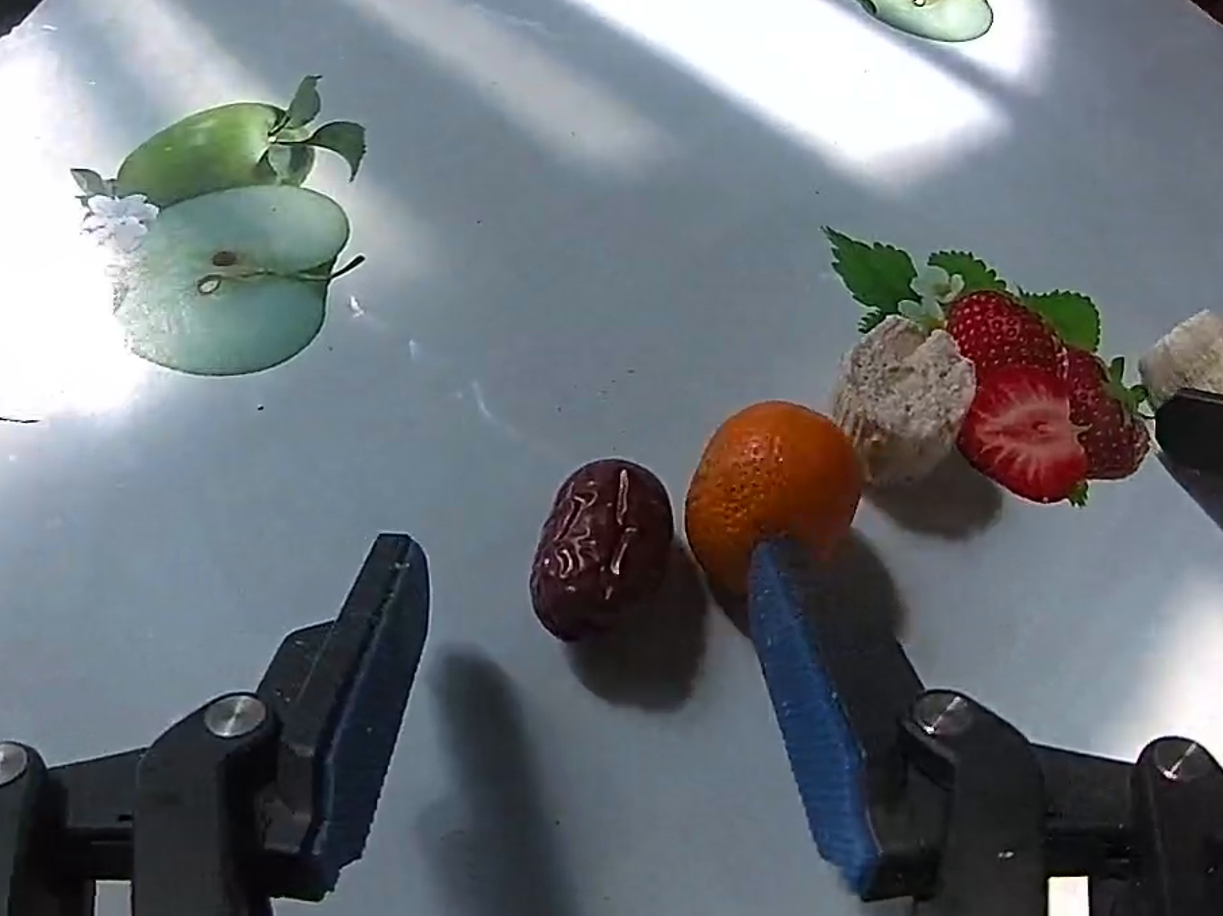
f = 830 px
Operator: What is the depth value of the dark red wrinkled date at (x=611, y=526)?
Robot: 124 mm.
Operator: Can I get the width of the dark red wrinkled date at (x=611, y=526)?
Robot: 20 mm.
